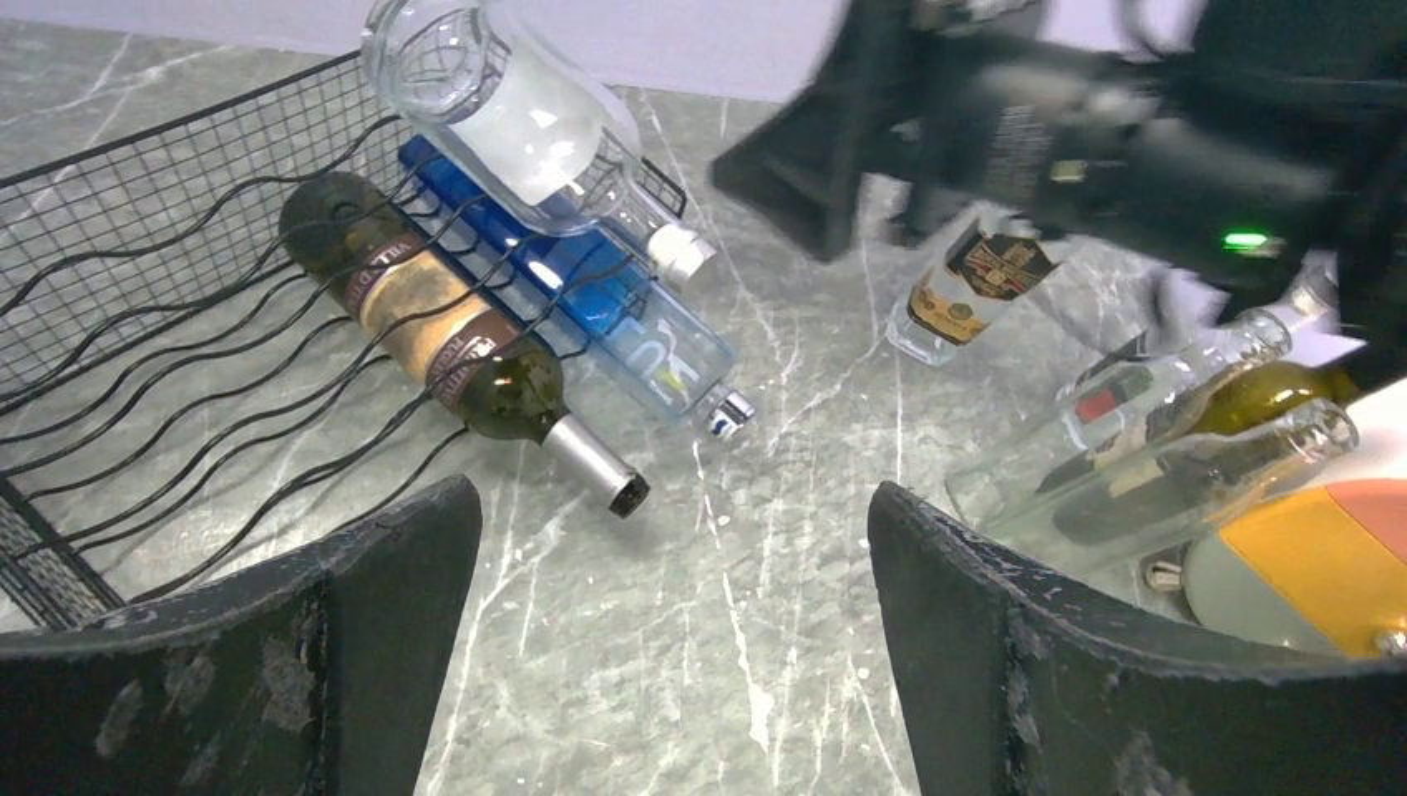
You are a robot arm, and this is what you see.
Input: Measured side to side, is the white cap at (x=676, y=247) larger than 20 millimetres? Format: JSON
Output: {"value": true}
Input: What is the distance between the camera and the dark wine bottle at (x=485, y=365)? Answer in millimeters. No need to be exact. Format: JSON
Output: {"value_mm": 430}
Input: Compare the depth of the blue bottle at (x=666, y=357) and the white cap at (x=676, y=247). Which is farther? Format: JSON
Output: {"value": "blue bottle"}
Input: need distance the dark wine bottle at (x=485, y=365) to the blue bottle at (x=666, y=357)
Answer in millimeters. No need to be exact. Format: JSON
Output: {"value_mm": 117}
